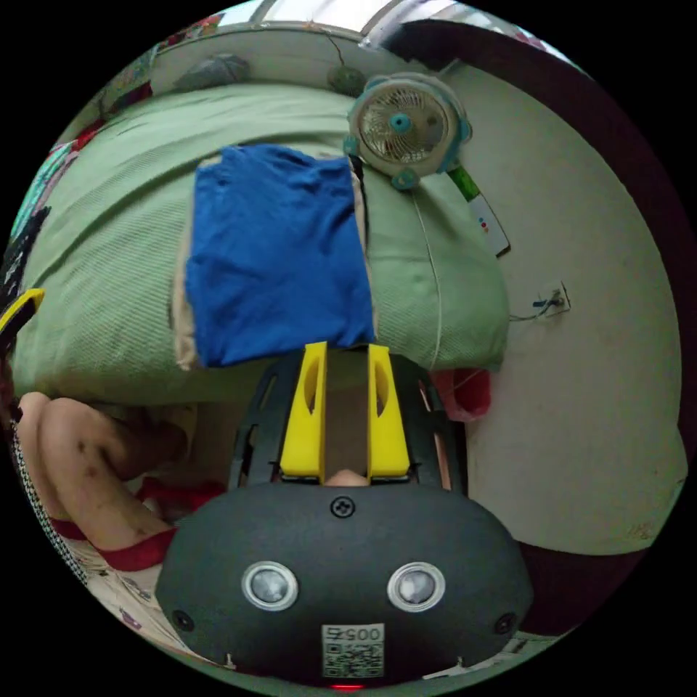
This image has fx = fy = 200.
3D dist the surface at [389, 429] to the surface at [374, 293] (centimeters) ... 22.0
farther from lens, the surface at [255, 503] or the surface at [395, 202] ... surface at [395, 202]
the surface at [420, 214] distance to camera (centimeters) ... 37.4
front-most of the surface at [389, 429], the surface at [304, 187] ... surface at [389, 429]
